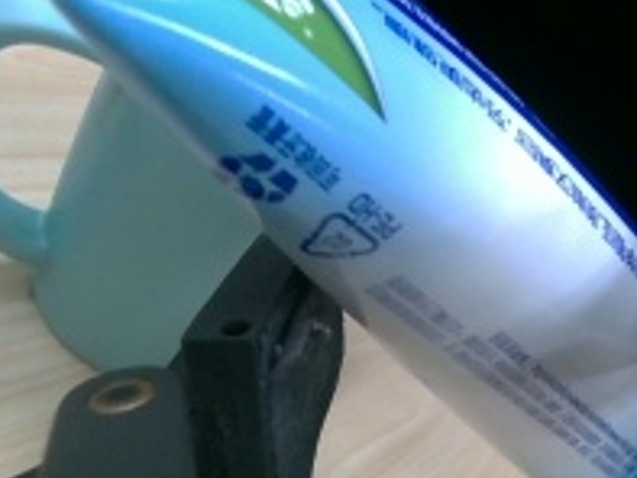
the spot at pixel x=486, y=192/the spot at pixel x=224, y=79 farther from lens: The spot at pixel x=486, y=192.
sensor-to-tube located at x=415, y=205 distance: 8.6 cm.
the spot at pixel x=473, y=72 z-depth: 8.5 cm.
